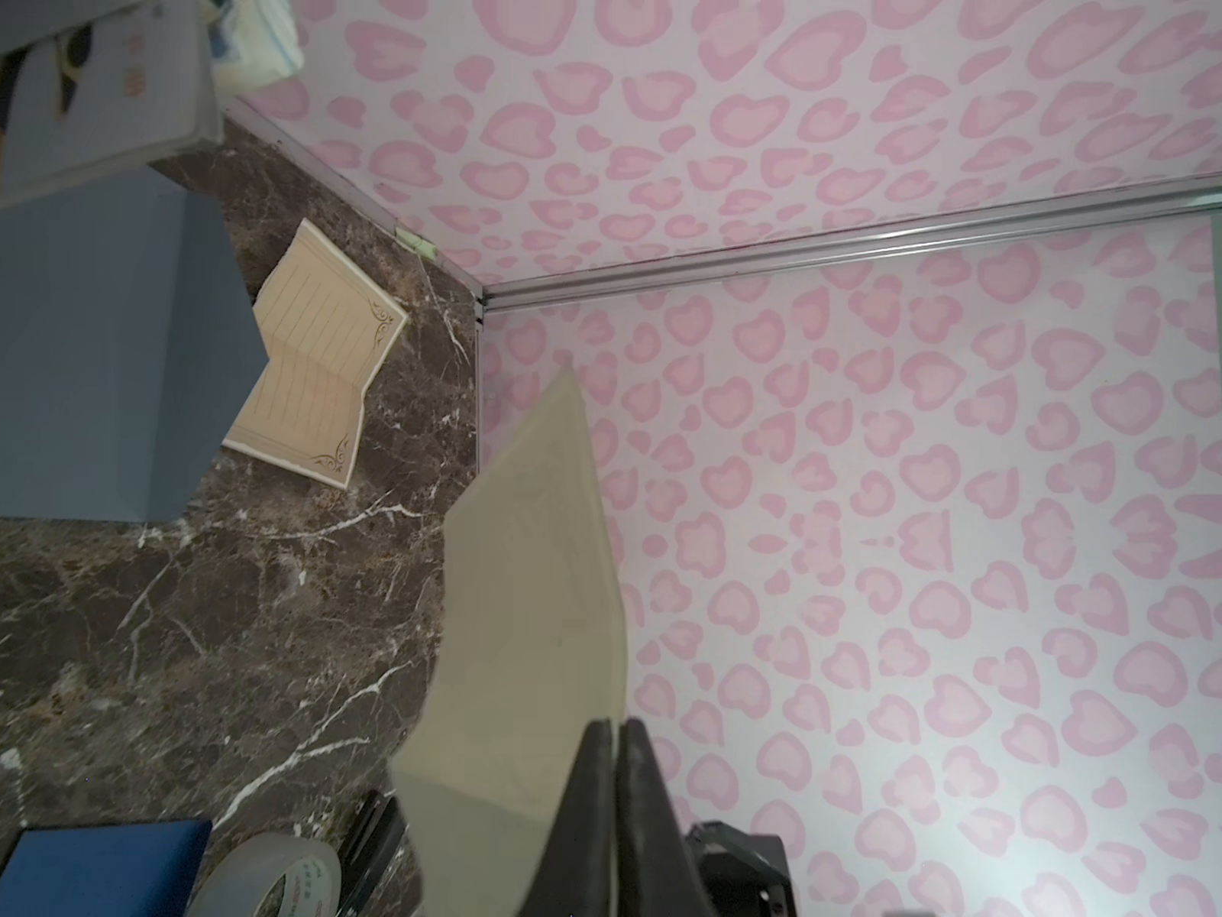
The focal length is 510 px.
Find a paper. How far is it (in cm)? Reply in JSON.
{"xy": [332, 322], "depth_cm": 47.1}
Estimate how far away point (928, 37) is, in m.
0.401
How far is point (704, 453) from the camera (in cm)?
74.4
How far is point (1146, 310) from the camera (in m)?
0.603
